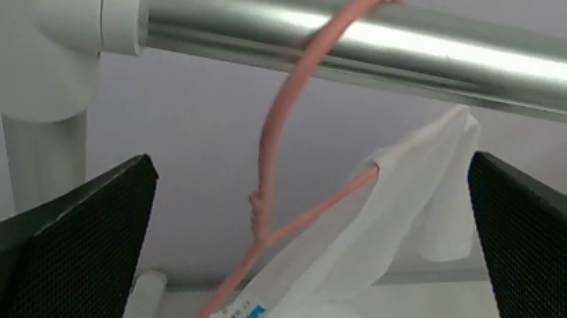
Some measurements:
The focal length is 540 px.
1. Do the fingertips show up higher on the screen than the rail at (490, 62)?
No.
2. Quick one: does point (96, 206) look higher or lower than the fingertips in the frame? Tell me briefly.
In the frame, point (96, 206) appears lower than the fingertips.
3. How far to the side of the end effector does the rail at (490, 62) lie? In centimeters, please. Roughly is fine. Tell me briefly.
4 cm right or so.
